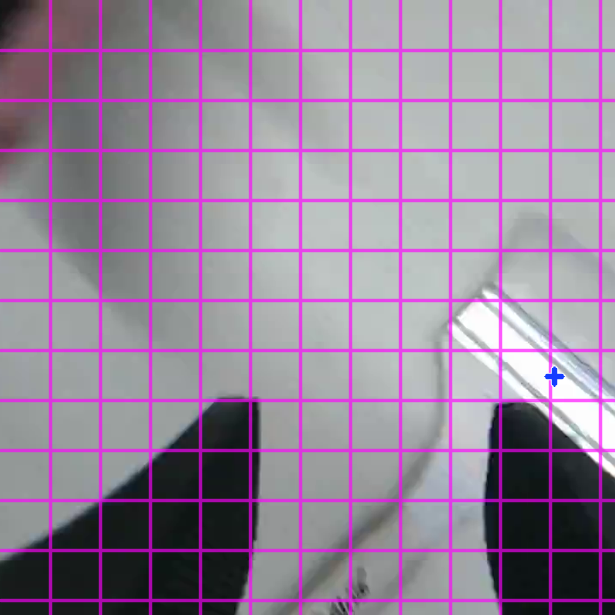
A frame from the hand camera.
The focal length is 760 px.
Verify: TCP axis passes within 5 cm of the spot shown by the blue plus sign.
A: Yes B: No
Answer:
B: No
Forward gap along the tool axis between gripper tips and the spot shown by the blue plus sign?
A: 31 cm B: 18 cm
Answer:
B: 18 cm
